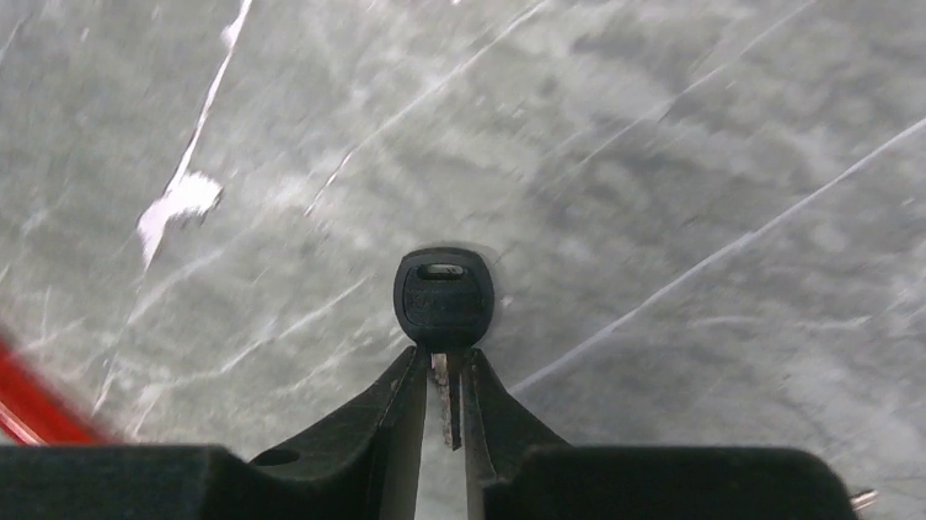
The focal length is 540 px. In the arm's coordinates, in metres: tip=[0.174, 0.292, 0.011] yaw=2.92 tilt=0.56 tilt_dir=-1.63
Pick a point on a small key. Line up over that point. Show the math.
Small key: pixel (444, 283)
Spot straight below the gripper: (444, 353)
Error right in the picture ≈ 0.001 m
Error up in the picture ≈ 0.023 m
Picture right, in the arm's axes = (cos(yaw), sin(yaw)) = (cos(2.92), sin(2.92)) = (-0.976, 0.220)
Picture up, in the arm's axes = (-sin(yaw), cos(yaw)) = (-0.220, -0.976)
Move = error right × picture right + error up × picture up = 0.001 × (-0.976, 0.220) + 0.023 × (-0.220, -0.976) = (-0.006, -0.022) m
New position = tip + move = (0.174, 0.292) + (-0.006, -0.022) = (0.168, 0.270) m
Distance to move = √((-0.006)² + (-0.022)²) = 0.023 m
Lined up before moving (within 0.02 m)? 0.023 ≥ 0.02, so no
